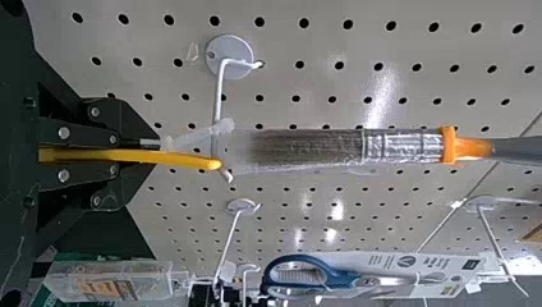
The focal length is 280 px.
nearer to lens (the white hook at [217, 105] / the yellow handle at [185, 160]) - the yellow handle
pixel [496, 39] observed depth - 18.9cm
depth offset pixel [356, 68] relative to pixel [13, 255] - 13.0cm
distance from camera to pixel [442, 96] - 22.2cm
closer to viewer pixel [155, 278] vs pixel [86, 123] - pixel [86, 123]
